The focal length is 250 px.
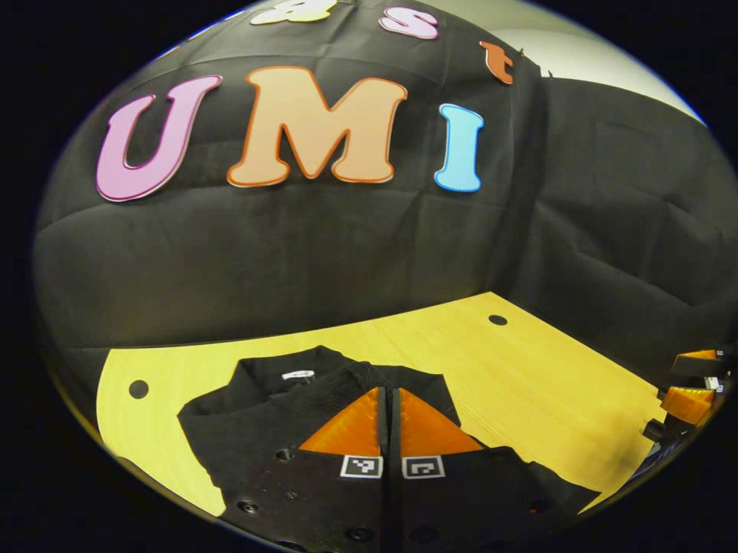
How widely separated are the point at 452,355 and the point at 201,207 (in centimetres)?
57.9

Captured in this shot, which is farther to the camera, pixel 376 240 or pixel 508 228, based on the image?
pixel 508 228

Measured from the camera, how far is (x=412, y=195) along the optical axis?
0.51 meters

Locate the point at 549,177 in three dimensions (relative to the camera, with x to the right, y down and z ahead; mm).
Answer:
(552, -362, 545)

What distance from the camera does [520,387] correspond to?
0.34m

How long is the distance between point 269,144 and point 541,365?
73.1cm

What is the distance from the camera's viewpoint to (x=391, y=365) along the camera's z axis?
40.9 cm

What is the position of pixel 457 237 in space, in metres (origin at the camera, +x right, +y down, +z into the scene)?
(0.229, -0.116, 0.599)

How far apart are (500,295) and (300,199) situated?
28.00 inches

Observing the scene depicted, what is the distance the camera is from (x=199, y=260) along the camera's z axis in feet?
1.26

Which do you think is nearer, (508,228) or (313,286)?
(313,286)

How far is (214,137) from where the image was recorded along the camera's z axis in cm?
30.0

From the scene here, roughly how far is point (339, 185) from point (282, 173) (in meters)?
0.12

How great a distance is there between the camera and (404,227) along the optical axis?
1.763ft

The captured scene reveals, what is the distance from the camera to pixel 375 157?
17.25 inches

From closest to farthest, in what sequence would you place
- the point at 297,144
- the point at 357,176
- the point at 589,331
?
the point at 297,144
the point at 357,176
the point at 589,331

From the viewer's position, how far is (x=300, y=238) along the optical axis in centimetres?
45.8

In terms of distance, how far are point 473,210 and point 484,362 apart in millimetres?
428

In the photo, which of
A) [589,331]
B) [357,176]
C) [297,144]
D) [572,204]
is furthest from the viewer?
[589,331]

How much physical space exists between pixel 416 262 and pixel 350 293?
0.610 ft

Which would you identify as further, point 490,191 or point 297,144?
point 490,191

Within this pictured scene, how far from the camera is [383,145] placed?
0.43 meters

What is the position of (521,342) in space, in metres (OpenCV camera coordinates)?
(0.359, 0.181, 0.476)
